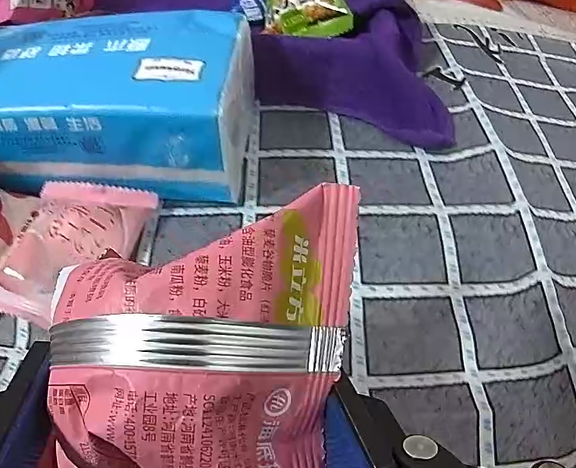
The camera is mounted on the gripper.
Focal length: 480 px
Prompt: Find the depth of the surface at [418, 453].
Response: 3.1 in

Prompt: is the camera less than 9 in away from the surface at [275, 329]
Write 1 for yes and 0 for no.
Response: 1

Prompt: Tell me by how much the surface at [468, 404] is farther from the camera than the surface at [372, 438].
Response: 2.7 in

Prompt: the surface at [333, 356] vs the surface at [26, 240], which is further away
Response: The surface at [26, 240]

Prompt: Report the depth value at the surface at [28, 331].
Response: 6.5 in

